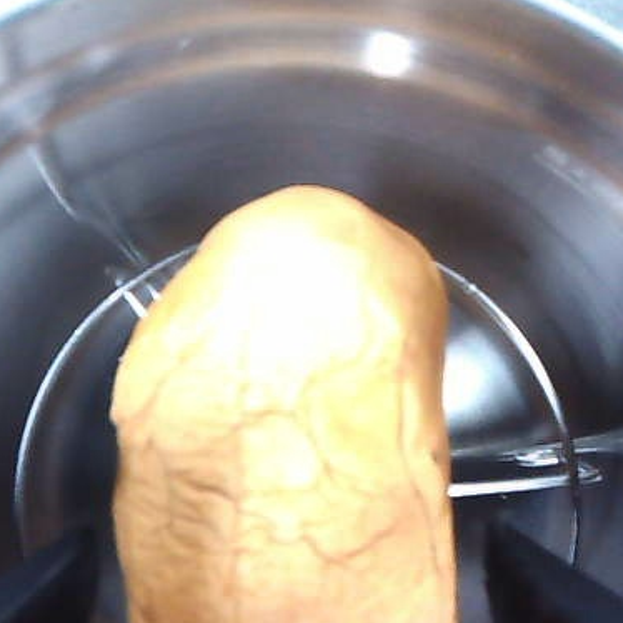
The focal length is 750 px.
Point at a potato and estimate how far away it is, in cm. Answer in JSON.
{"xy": [282, 507], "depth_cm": 9.4}
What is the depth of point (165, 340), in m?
0.099
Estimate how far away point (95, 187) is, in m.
0.118
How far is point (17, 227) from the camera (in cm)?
11.9
